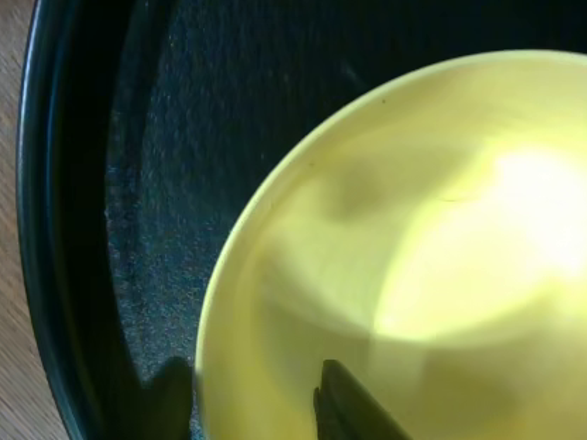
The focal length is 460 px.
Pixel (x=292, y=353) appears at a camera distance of 11.7 centimetres.
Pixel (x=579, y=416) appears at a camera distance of 11.9 centimetres.
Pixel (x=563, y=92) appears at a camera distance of 9.4 centimetres.
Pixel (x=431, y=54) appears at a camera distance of 12.8 centimetres.
